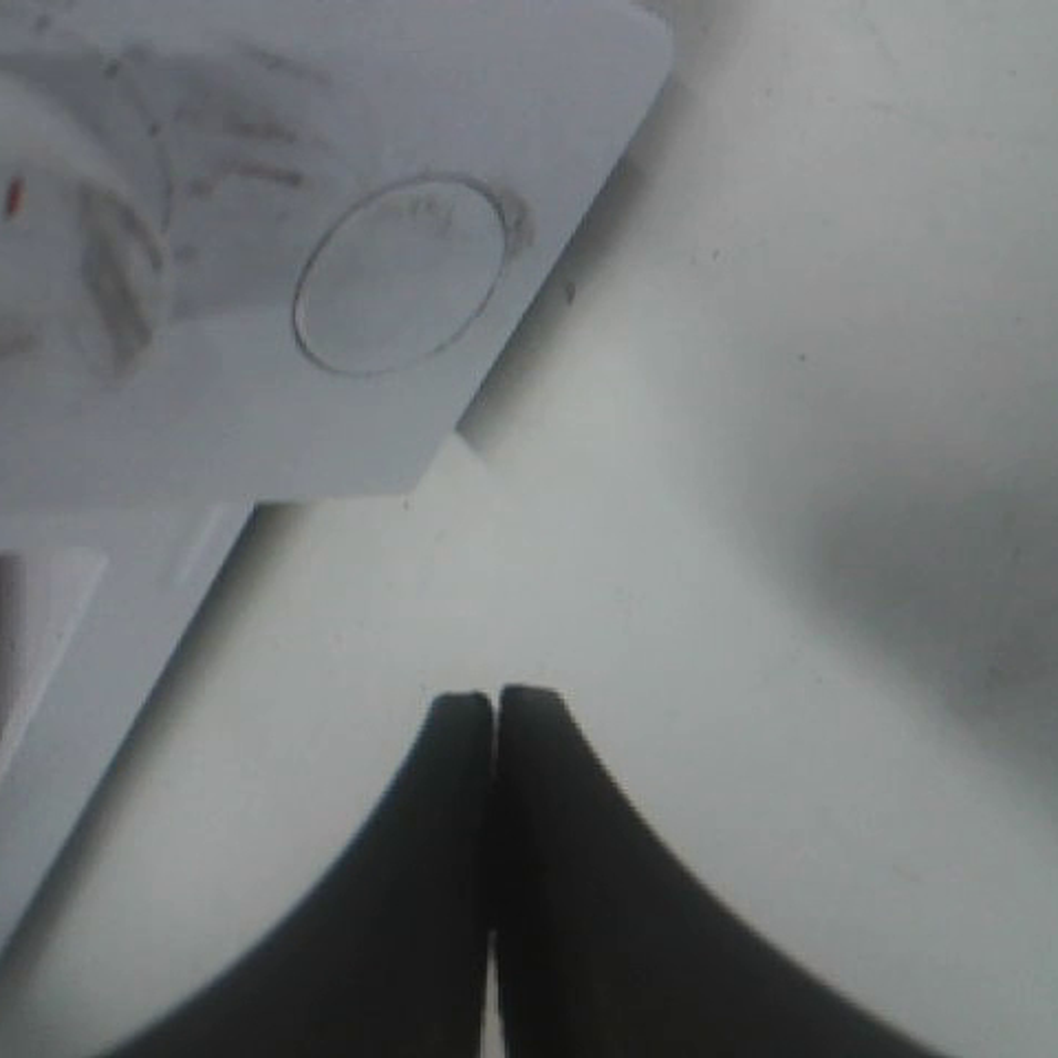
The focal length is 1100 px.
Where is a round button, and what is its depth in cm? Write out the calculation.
Pixel: (402, 276)
Edge pixels: (327, 368), (475, 188)
Span in the image = √((475 - 327)² + (368 - 188)²) = 233 px
Actual span ≈ 3.5 cm
Distance = focal length × actual span / span in the image = 1100 × 3.5 / 233 = 16.5 cm
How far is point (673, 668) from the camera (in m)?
0.185
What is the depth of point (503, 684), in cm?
21.2
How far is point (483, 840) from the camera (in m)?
0.092
